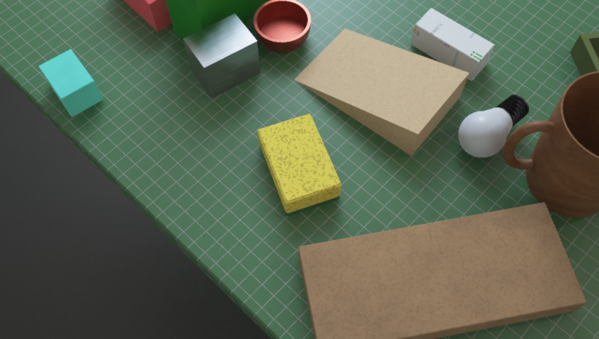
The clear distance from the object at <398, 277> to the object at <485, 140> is 60 mm.
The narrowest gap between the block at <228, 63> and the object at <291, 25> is 17 mm.
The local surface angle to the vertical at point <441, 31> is 90°.
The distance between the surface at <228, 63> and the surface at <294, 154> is 122 mm.
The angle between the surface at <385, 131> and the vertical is 0°.
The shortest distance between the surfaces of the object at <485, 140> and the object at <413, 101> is 22 mm.
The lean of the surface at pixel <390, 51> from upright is 75°.
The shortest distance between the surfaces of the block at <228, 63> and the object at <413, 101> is 38 mm.
